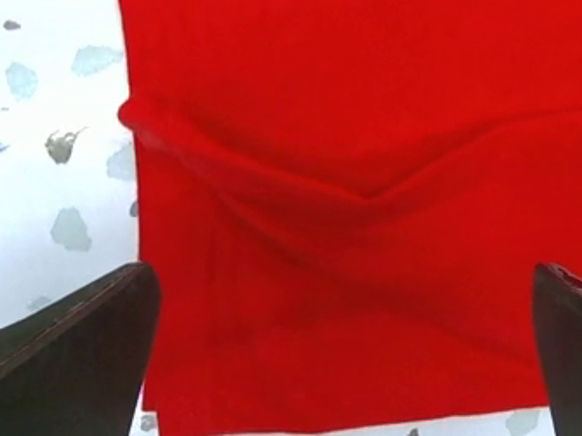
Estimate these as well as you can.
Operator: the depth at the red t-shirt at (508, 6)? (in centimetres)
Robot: 22.7
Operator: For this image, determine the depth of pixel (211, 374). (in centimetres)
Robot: 23.9
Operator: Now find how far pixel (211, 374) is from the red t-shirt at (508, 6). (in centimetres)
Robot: 16.4
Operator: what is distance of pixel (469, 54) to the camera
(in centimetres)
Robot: 22.9
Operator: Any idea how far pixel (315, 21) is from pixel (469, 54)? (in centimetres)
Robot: 5.5
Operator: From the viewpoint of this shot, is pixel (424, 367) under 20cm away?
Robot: no
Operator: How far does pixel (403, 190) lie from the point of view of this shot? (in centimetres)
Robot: 20.6
